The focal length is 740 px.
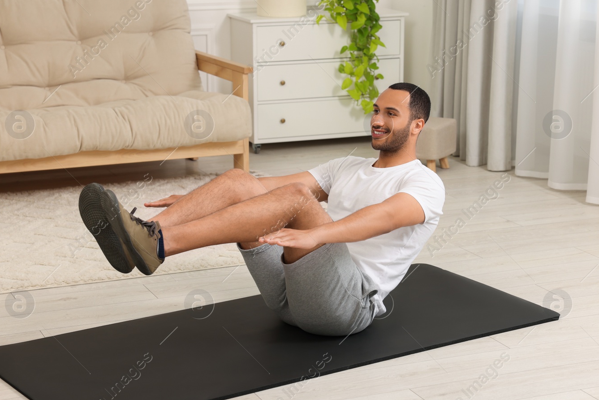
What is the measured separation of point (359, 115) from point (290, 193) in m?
2.98

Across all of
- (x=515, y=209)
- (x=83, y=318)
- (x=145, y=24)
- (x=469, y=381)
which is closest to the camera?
(x=469, y=381)

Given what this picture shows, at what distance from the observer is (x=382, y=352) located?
197 cm

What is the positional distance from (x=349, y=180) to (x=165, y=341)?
2.20 feet

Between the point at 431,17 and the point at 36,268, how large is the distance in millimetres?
3034

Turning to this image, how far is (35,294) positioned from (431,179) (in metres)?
1.35

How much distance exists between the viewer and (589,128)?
360 centimetres

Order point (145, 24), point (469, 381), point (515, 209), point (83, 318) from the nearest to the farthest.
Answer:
point (469, 381)
point (83, 318)
point (515, 209)
point (145, 24)

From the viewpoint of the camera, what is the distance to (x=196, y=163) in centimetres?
431

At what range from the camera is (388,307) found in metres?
2.26

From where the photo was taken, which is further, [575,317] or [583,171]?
[583,171]

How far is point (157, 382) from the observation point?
1.81 m

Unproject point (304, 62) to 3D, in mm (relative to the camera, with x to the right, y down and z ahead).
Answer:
(32, -821, 4467)

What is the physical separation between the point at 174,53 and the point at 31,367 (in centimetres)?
257

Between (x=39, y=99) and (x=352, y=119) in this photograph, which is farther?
(x=352, y=119)

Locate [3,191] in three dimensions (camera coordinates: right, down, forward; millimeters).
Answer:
(-1455, -43, 3643)

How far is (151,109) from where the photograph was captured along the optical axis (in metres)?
3.54

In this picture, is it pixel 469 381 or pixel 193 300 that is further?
pixel 193 300

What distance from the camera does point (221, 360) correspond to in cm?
192

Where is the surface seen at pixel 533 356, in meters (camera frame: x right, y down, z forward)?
(0.63, 0.42, 1.99)

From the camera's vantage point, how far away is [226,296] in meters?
2.44

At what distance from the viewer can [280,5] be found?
4.42m

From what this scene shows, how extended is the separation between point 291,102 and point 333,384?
287 centimetres
